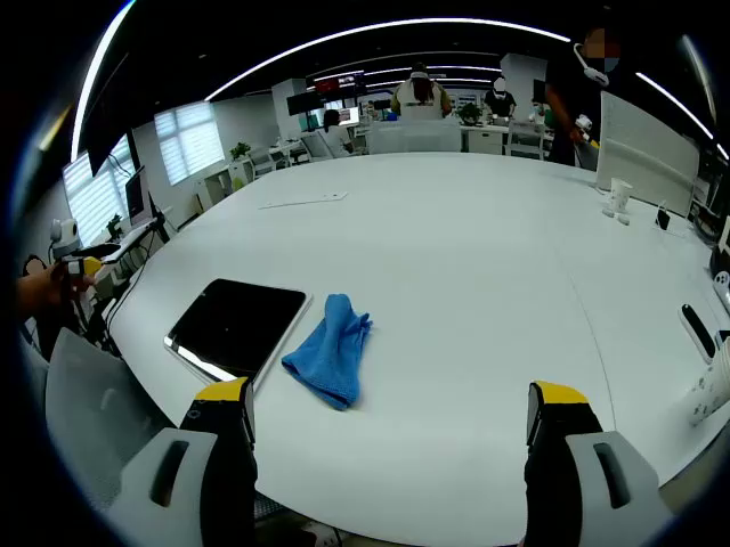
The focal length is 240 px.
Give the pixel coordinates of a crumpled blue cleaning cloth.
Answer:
[333,350]

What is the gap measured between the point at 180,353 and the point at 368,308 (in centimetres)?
27.6

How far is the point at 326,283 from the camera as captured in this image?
1.060 feet

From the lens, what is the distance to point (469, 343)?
218 millimetres

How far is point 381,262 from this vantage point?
13.55 inches

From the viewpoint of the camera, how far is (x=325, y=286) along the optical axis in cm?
31.9

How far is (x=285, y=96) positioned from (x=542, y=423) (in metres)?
6.713

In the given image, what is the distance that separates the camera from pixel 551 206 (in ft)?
1.440

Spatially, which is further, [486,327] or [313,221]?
[313,221]

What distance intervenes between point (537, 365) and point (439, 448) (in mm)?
122

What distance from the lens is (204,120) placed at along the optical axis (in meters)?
3.165

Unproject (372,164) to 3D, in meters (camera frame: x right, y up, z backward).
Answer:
(-0.019, 0.454, -0.898)

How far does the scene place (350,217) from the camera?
49.1cm

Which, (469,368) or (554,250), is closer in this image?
(469,368)

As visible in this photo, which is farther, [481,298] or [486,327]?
[481,298]

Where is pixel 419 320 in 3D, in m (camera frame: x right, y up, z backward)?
(0.045, -0.047, -0.251)

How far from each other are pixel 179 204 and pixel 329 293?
4.683 meters

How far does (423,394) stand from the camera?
7.33 inches
